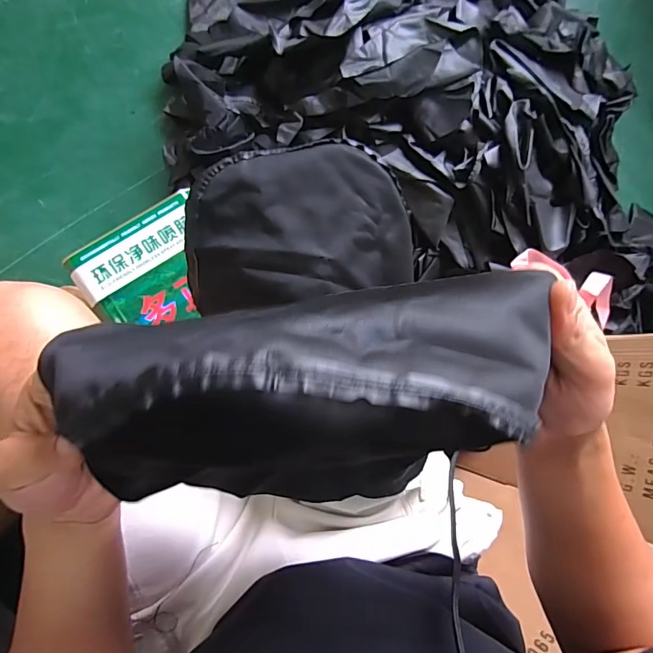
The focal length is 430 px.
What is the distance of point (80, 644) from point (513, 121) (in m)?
0.91

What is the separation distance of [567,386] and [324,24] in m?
0.82

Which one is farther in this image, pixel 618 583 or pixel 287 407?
pixel 618 583

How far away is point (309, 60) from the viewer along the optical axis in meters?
0.84

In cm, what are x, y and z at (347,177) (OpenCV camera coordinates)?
(1.9, -13.0, 37.5)

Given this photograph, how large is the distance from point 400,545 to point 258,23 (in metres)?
0.97

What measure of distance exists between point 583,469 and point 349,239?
24.6 cm

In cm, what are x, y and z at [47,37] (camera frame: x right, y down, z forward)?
(-56.7, -58.7, 87.5)

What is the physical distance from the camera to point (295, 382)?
14.8 centimetres

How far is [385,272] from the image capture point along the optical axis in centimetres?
39.8

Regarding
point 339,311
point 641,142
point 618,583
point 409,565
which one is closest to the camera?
point 339,311

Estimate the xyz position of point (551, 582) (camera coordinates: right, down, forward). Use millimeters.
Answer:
(179, 204, 342)

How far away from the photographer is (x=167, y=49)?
913 millimetres

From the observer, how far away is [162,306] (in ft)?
2.18

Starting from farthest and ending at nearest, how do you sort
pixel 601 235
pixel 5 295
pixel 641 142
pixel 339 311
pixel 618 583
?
pixel 641 142 > pixel 601 235 > pixel 5 295 > pixel 618 583 > pixel 339 311

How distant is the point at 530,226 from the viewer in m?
0.79

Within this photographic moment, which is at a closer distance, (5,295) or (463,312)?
(463,312)

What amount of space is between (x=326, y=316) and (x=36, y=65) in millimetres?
1040

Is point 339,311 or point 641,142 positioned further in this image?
point 641,142

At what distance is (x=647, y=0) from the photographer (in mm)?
1066

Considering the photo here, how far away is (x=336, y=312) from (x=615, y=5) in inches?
53.44

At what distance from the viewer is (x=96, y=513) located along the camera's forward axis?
283 mm

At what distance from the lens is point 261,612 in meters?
0.34
